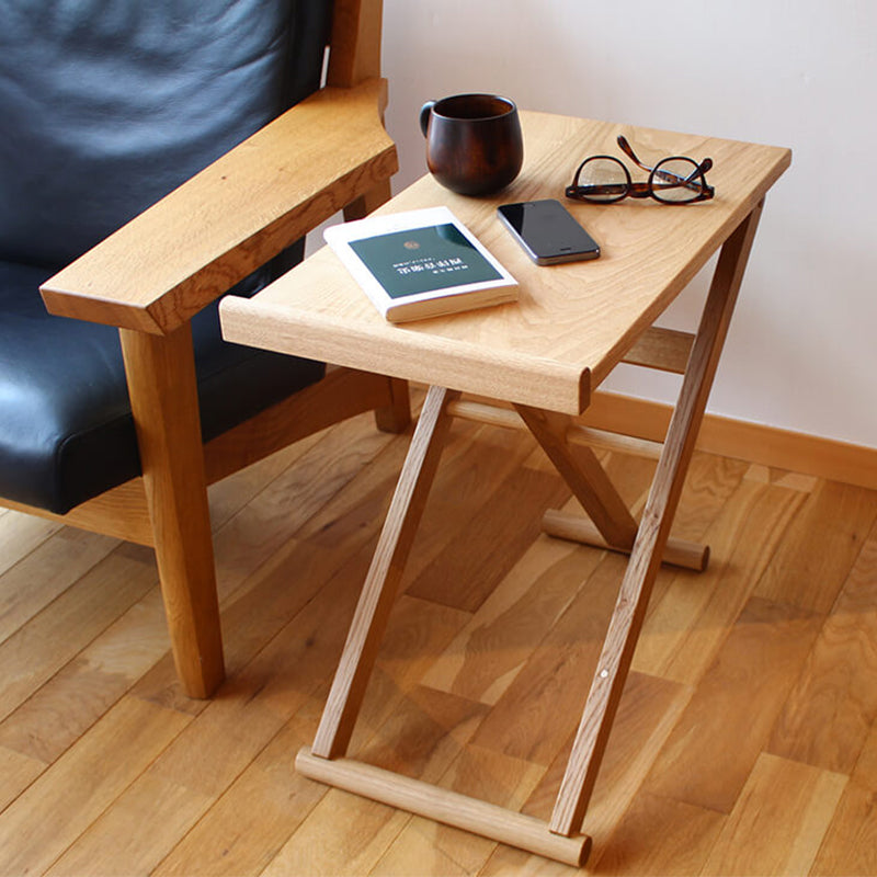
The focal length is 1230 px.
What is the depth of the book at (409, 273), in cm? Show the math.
Opposite edges: (324, 233), (518, 292)
Physical size across the line of sight ≈ 19.9 cm
Size in the image = √((518 - 324)² + (292 - 233)²) = 203 px
Depth = focal length × physical size / size in the image = 1230 × 19.9 / 203 = 120.6 cm
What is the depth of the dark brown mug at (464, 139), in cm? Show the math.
Opposite edges: (425, 146), (523, 147)
Physical size across the line of sight ≈ 10.7 cm
Size in the image = √((523 - 425)² + (147 - 146)²) = 98 px
Depth = focal length × physical size / size in the image = 1230 × 10.7 / 98 = 134.3 cm
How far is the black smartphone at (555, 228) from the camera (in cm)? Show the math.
Opposite edges: (497, 209), (600, 255)
Physical size across the line of sight ≈ 11.7 cm
Size in the image = √((600 - 497)² + (255 - 209)²) = 113 px
Depth = focal length × physical size / size in the image = 1230 × 11.7 / 113 = 127.4 cm
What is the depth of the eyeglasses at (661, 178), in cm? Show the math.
Opposite edges: (565, 188), (714, 190)
Physical size across the line of sight ≈ 16.6 cm
Size in the image = √((714 - 565)² + (190 - 188)²) = 149 px
Depth = focal length × physical size / size in the image = 1230 × 16.6 / 149 = 137.0 cm
